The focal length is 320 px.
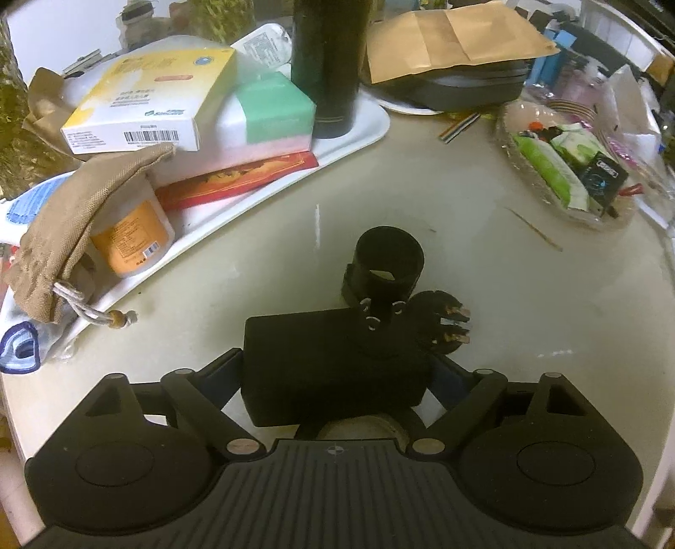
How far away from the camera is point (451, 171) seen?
0.898 feet

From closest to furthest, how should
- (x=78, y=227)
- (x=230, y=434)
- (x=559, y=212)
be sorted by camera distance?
(x=230, y=434) < (x=78, y=227) < (x=559, y=212)

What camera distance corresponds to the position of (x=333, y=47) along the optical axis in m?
0.203

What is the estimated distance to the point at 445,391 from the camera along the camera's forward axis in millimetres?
116

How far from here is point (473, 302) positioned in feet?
0.677

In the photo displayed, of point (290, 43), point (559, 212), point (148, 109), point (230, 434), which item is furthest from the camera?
point (559, 212)

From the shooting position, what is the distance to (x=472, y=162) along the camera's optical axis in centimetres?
28.5

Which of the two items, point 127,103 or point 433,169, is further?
point 433,169

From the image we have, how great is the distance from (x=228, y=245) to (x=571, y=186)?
1.049 feet

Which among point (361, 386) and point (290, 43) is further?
point (290, 43)

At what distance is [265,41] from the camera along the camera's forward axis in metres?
0.218

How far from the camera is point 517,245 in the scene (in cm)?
23.6

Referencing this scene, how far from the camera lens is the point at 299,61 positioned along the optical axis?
21.7 centimetres

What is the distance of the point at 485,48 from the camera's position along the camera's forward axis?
22.0cm

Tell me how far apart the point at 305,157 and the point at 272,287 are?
0.110m

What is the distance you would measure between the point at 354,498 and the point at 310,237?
191 millimetres

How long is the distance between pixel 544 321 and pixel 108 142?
339mm

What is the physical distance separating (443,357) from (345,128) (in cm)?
23.3

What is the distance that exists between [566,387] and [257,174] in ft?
0.776

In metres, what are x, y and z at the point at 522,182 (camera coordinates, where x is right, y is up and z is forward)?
(0.200, 0.105, 0.279)

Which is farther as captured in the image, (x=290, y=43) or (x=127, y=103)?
(x=290, y=43)

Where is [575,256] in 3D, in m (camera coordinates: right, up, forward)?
(0.233, 0.024, 0.237)

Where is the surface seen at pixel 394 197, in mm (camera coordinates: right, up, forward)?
(50, 69, 249)
